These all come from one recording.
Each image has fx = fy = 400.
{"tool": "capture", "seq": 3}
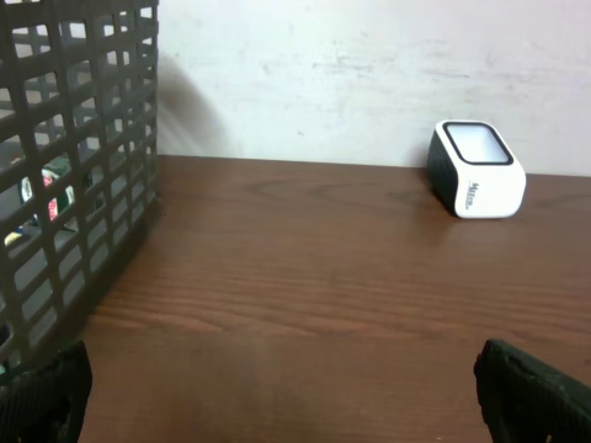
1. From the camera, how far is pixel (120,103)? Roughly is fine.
12 inches
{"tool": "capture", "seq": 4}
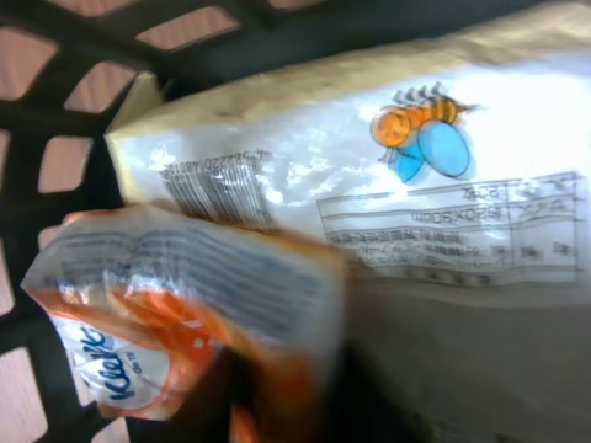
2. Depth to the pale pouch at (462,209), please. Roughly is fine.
3 inches
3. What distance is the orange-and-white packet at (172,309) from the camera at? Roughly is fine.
3 inches
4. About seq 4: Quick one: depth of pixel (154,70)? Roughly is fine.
4 inches
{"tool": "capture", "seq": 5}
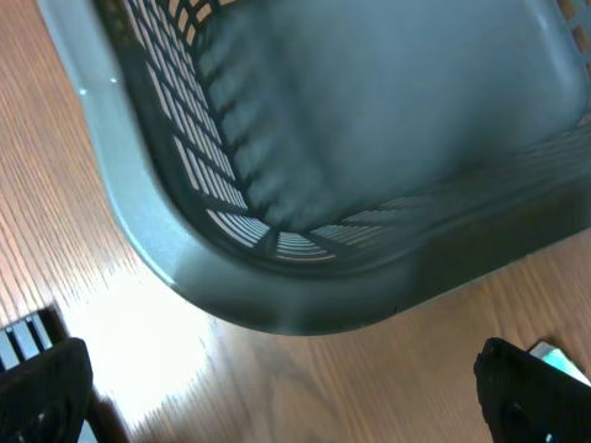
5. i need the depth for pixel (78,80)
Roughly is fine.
5 inches
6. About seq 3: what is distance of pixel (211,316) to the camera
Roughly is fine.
13 inches
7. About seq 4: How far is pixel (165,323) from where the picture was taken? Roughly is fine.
3 inches
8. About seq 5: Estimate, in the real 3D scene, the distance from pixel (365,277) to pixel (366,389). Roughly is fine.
12 inches
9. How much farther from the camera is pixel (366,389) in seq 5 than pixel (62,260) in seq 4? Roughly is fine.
12 inches
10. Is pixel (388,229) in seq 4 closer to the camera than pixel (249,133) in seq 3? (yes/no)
yes
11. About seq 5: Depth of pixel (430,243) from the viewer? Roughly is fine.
5 inches
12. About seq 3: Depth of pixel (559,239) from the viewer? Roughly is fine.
18 inches
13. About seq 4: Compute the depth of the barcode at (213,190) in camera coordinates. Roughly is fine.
3 inches
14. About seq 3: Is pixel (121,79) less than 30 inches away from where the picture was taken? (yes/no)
yes
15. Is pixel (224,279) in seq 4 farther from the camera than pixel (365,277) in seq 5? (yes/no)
no
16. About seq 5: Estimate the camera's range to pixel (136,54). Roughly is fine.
6 inches
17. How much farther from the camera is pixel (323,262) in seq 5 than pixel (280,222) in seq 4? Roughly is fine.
2 inches
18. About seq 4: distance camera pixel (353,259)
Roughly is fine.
3 inches
